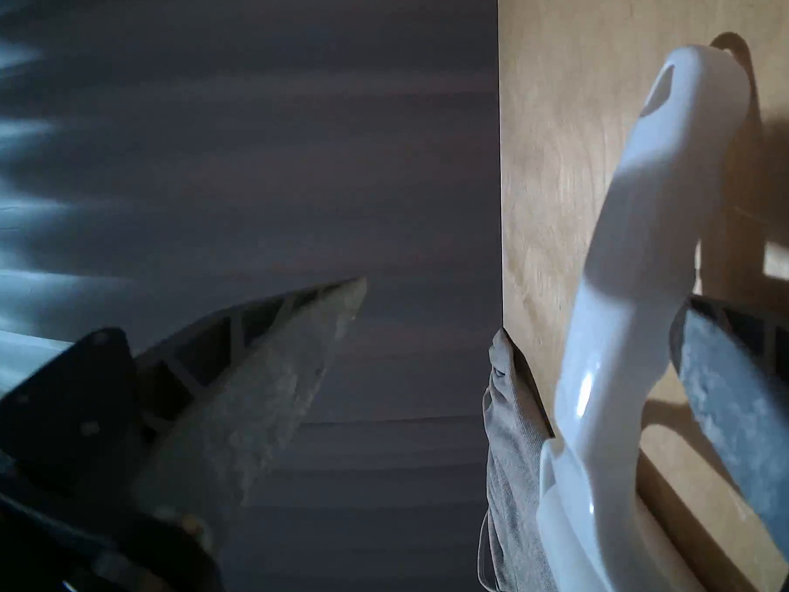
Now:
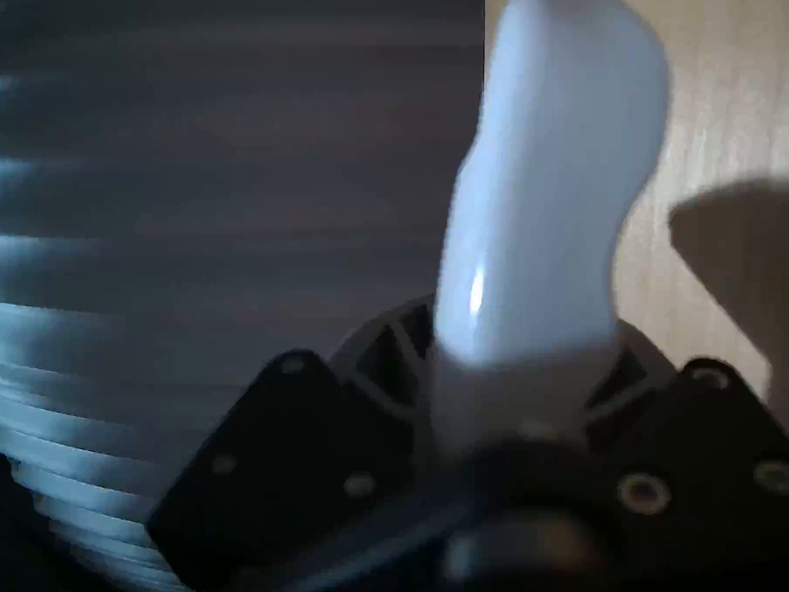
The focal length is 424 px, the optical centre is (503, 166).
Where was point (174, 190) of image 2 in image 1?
[210, 232]
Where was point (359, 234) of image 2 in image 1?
[385, 274]
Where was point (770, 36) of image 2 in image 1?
hidden
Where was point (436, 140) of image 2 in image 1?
[458, 182]
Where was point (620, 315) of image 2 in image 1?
hidden
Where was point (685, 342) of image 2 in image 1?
hidden
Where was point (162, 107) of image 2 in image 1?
[201, 154]
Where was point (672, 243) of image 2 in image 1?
hidden
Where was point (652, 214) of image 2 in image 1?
hidden
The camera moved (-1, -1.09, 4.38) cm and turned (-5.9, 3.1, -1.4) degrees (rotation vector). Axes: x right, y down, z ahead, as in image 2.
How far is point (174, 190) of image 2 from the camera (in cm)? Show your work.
Same point in image 1: (210, 232)
Lens distortion: too large to triangulate
Depth ≈ 95.4 cm
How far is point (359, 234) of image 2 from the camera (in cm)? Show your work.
Same point in image 1: (385, 274)
Lens distortion: small
Without the rotation = (385, 274) rotated by (5.9, -3.1, 1.4) degrees = (360, 227)
Shift in y = 227 - 234 = -7 px, too small to triangulate
Depth ≈ 107.5 cm
